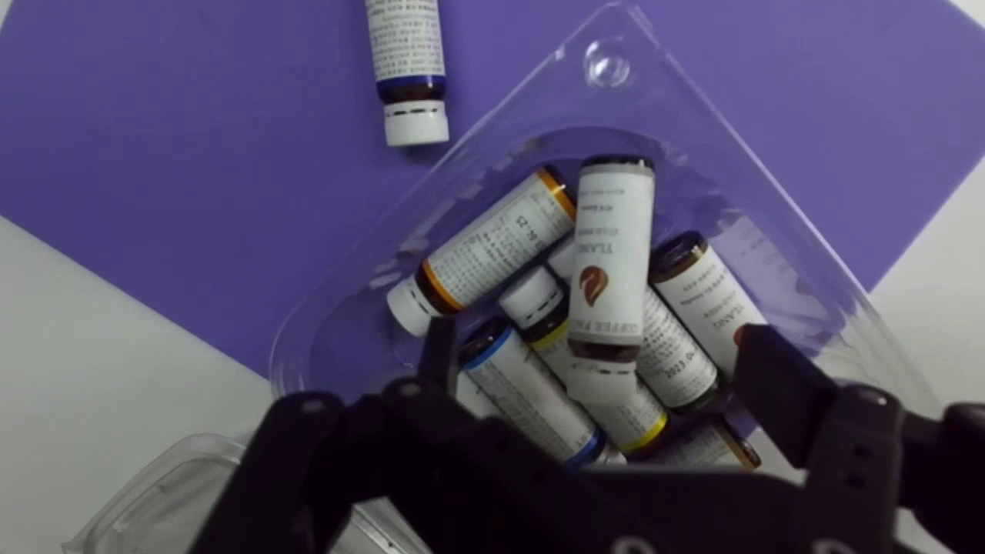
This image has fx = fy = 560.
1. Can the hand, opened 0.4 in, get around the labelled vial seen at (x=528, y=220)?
no
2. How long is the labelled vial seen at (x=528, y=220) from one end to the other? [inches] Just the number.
3.0
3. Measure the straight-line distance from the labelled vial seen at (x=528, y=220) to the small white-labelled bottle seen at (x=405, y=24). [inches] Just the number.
2.9
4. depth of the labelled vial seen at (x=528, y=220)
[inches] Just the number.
7.6
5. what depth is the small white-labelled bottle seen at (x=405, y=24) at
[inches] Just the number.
7.1
